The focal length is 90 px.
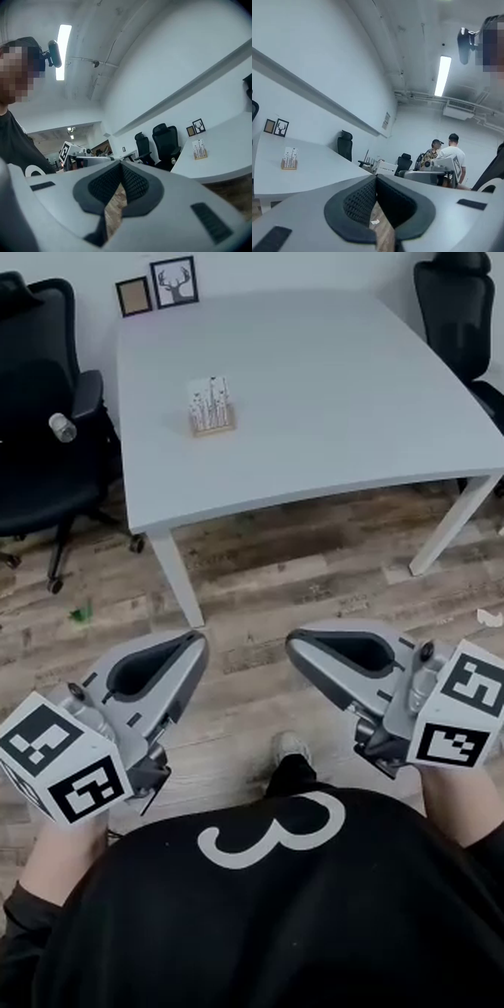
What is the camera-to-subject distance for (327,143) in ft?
4.702

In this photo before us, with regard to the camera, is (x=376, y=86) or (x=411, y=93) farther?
(x=411, y=93)

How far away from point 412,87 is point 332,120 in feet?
8.366

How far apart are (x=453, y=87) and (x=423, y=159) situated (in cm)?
214.9

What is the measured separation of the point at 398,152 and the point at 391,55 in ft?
9.328

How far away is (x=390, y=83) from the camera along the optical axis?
2.681 m

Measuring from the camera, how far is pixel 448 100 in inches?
89.08

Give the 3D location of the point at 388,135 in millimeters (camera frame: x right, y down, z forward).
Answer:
(373, 327, 3272)

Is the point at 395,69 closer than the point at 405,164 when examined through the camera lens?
Yes

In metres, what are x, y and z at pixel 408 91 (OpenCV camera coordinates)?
(0.919, -1.061, 2.654)

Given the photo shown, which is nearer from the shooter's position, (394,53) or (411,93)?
(394,53)

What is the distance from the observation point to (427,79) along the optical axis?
7.272ft

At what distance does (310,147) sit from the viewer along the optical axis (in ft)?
3.146

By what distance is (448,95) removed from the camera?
2374 mm

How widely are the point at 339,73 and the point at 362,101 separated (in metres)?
0.703

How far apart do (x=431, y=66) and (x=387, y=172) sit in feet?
8.262

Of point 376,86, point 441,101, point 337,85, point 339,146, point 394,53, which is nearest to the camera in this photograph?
point 337,85

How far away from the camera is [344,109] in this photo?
147.8cm

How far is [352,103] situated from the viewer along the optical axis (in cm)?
155.9

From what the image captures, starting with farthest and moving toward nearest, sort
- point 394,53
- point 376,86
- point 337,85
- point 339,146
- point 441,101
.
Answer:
1. point 441,101
2. point 376,86
3. point 394,53
4. point 339,146
5. point 337,85

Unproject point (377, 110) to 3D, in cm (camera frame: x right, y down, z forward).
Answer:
(-1.5, -40.6, 233.1)

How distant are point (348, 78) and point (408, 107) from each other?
265.1 cm

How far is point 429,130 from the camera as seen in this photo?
287.8 centimetres
